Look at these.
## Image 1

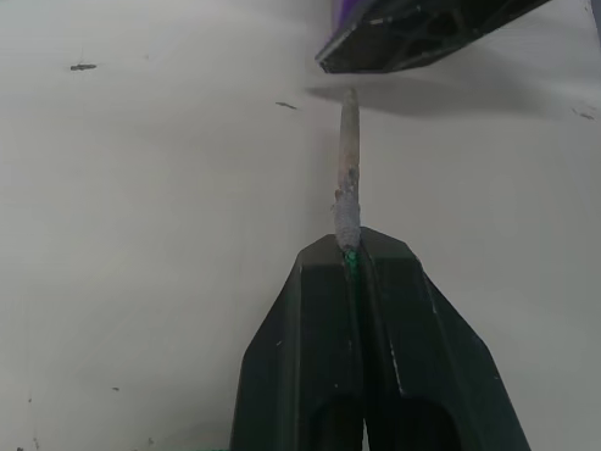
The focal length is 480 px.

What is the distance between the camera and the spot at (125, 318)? approx. 10.5 cm
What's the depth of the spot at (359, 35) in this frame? approx. 12.9 cm
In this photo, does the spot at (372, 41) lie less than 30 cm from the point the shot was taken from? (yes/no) yes
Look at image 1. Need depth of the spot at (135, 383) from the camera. approx. 9.9 cm
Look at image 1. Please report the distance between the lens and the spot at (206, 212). approx. 12.0 cm
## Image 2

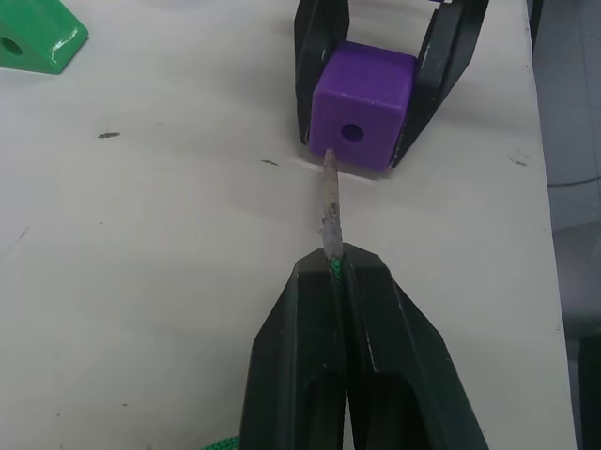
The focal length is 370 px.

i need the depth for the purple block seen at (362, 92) approx. 11.4 cm
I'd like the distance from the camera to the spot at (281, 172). approx. 13.4 cm
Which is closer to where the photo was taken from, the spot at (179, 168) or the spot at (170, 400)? the spot at (170, 400)
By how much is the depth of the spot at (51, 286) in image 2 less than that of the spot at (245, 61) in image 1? 4.1 cm
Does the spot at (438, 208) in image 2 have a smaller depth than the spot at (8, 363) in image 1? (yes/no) no
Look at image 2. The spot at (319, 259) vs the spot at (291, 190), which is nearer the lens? the spot at (319, 259)
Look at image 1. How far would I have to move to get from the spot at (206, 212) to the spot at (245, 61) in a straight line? approx. 5.8 cm
